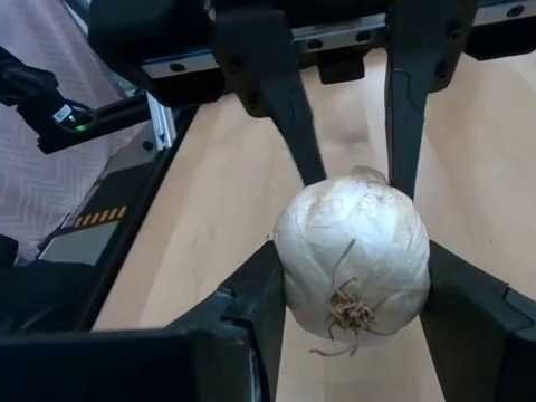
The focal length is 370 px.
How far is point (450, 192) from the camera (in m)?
0.250
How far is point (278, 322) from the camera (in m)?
0.091
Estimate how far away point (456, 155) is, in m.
0.275
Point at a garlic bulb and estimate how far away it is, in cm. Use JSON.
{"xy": [350, 232], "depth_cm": 8.8}
